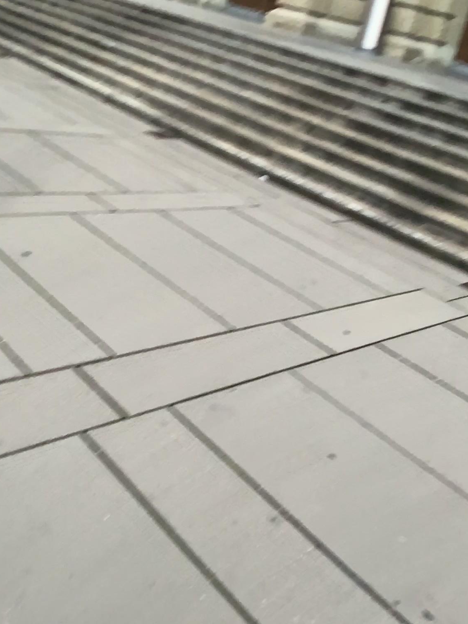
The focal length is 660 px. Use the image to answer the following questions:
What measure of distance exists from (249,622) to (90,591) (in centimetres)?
44

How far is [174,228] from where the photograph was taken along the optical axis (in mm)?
4730

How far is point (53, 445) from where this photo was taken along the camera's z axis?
7.57 ft

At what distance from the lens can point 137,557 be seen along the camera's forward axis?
76.9 inches

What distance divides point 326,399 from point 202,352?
629 mm

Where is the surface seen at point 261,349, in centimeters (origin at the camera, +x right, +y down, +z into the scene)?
(14, 19, 335)

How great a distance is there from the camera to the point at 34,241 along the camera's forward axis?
3966 millimetres

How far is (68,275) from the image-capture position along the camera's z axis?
364 centimetres

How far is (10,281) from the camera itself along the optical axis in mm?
3404

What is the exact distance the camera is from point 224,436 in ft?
8.53

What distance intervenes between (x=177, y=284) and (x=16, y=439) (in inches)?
68.8

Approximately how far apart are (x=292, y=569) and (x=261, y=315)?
186 cm

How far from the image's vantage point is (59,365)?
2781 millimetres

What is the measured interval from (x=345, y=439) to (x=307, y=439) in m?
0.18

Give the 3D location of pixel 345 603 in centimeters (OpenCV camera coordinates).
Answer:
(33, 86, 198)

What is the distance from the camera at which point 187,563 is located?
1976 millimetres

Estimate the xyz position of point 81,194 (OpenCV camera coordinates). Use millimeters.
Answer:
(-1146, -883, 4906)

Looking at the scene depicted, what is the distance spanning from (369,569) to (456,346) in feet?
7.03
